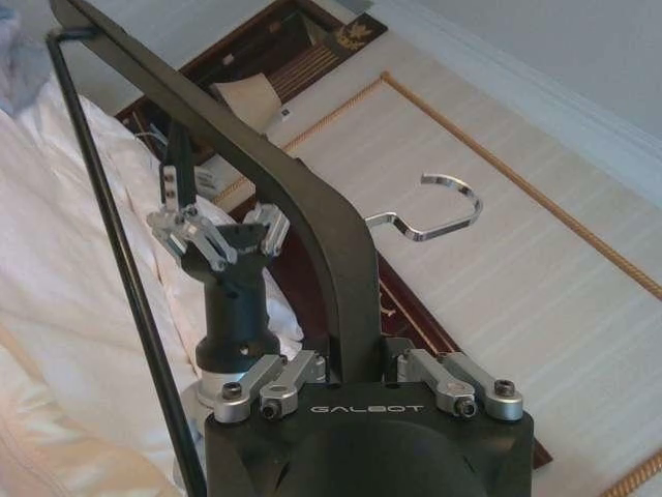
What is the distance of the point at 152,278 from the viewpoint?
3.153ft

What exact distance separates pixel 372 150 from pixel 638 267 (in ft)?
4.619

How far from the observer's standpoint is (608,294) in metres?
1.682

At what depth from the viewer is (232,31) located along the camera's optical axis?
331.0 cm

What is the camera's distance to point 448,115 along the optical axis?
91.33 inches

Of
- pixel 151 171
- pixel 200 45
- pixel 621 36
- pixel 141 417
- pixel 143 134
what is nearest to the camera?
pixel 141 417

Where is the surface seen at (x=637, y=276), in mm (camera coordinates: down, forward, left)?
(90, 1681, -1263)

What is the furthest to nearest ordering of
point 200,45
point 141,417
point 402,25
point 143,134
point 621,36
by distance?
point 200,45
point 402,25
point 143,134
point 621,36
point 141,417

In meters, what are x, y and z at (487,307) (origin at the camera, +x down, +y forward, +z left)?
(0.229, 1.798, -0.681)

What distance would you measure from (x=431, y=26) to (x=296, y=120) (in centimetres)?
107.7

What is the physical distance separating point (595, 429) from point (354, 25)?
2777mm

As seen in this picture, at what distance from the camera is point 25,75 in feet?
3.310

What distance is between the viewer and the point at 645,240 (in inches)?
68.49

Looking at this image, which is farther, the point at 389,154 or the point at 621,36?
the point at 389,154

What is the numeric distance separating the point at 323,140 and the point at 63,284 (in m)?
2.046

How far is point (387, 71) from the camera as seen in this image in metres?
2.614

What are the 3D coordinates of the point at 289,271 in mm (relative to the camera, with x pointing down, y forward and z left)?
(87, 2143, 230)

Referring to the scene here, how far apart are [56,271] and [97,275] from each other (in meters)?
0.095

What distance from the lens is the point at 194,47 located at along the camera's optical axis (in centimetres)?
327.6

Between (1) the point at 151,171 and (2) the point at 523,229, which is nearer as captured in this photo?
(1) the point at 151,171

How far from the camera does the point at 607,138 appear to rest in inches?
77.49

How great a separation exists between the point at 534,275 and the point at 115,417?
1722 mm

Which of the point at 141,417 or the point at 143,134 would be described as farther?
the point at 143,134
